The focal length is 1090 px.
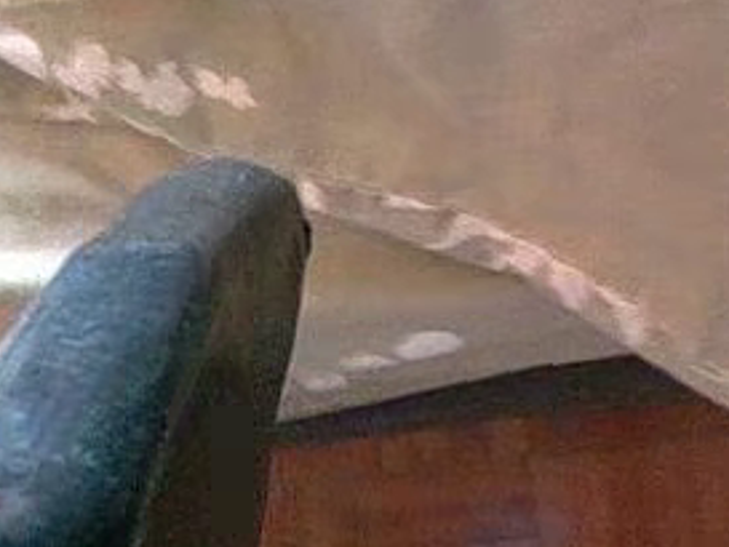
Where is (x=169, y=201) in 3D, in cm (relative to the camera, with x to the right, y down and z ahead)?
(-1.4, -0.5, 8.4)

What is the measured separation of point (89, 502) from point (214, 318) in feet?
0.054

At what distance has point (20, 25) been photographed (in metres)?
0.281

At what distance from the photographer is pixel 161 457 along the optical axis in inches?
2.50

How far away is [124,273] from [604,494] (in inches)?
28.21

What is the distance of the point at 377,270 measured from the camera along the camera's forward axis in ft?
1.004

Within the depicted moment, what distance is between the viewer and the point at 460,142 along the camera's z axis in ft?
0.787

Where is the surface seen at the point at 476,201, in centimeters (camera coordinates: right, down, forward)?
(2.7, -1.7, 25.5)

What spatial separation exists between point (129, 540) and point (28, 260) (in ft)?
0.889

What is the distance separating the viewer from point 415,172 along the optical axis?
0.258m

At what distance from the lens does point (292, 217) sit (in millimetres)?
97

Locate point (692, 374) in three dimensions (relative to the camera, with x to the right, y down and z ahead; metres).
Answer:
(0.081, 0.025, 0.258)

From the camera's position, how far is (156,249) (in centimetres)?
7.6

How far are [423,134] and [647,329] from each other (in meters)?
0.073

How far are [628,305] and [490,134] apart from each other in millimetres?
58

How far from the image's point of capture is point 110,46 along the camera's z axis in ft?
0.905

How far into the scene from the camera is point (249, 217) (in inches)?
3.30
